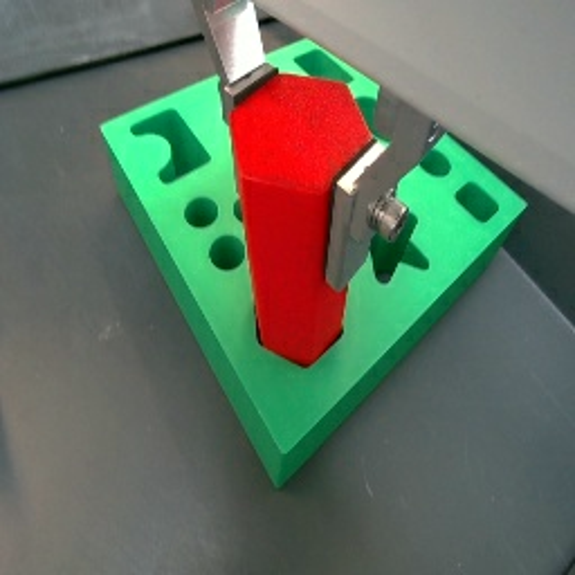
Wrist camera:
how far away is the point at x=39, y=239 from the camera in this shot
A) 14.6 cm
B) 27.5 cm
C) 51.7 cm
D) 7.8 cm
B
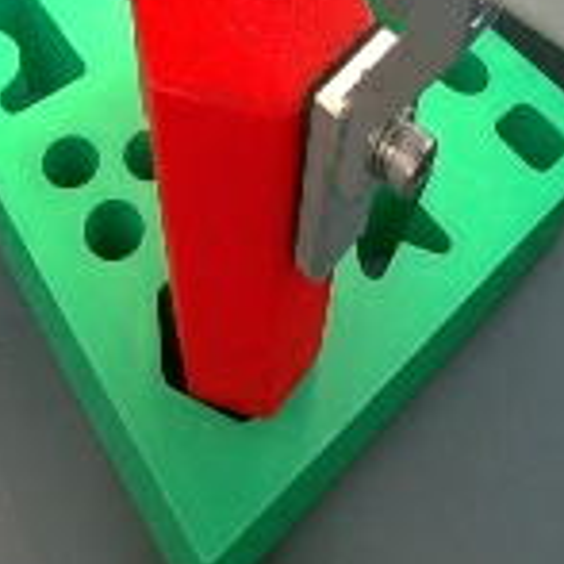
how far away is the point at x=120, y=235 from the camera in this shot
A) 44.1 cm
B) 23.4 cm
B
